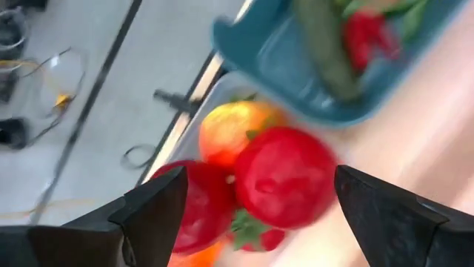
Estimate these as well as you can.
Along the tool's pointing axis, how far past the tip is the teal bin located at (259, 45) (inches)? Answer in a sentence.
Depth-wise, along the approach, the teal bin located at (259, 45) lies in front of the fingers by 6.7 in.
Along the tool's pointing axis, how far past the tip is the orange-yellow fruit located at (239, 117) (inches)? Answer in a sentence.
Depth-wise, along the approach, the orange-yellow fruit located at (239, 117) lies in front of the fingers by 3.2 in.
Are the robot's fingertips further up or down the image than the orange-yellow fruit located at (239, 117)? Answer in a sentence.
In the image, the robot's fingertips appear further down.
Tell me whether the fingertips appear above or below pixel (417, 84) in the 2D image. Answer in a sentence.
In the 2D image, the fingertips are below pixel (417, 84).
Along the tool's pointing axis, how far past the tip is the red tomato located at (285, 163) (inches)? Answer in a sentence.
Depth-wise, along the approach, the red tomato located at (285, 163) lies in front of the fingers by 1.6 in.
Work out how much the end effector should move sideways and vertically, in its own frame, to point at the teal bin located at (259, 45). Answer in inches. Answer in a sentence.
In the tool frame, pointing the fingers straight at the teal bin located at (259, 45) calls for a shift of 0.4 in to the right and 2.3 in up.
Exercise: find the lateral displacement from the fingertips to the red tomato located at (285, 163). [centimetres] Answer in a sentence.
Measured sideways from the fingers, the position of the red tomato located at (285, 163) is 1.9 cm to the right.
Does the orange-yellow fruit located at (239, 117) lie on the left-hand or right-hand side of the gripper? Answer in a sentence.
For alignment with the orange-yellow fruit located at (239, 117), the direction of travel is left.
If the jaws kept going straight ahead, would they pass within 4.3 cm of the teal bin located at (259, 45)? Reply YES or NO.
NO
